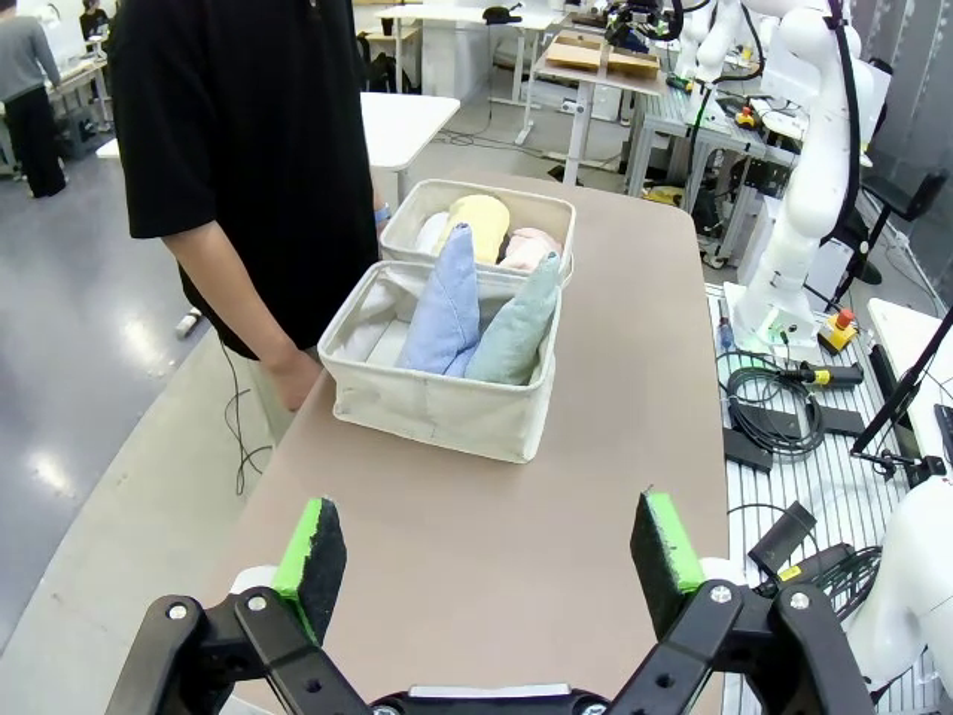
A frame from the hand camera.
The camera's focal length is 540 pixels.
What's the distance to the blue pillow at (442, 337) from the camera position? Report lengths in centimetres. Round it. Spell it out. Sixty-eight centimetres
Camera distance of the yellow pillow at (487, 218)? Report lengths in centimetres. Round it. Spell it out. Eighty-seven centimetres
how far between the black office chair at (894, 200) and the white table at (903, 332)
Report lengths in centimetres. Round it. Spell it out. Two hundred eight centimetres
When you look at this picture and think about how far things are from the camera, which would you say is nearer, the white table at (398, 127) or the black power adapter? The black power adapter
